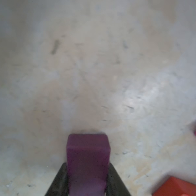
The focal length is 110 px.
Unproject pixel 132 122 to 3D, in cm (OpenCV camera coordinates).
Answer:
(2.3, 1.6, 7.8)

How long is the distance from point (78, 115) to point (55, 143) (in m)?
0.028

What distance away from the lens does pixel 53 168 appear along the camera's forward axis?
84 millimetres

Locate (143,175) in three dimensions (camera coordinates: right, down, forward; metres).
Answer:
(0.038, 0.062, 0.097)

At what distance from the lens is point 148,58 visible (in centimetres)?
6.6

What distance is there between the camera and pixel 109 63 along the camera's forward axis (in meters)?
0.064

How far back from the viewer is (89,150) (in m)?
0.067

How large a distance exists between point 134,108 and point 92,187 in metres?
0.062

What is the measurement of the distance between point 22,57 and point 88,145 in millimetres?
62

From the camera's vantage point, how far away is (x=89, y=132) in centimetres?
7.7

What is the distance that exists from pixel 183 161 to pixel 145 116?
5.5 centimetres

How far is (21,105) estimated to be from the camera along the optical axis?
0.211 ft

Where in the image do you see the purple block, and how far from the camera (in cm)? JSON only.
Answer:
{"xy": [87, 148], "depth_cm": 6.7}

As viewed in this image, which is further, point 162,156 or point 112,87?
point 162,156

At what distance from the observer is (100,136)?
0.250 ft

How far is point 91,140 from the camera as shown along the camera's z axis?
0.236 ft
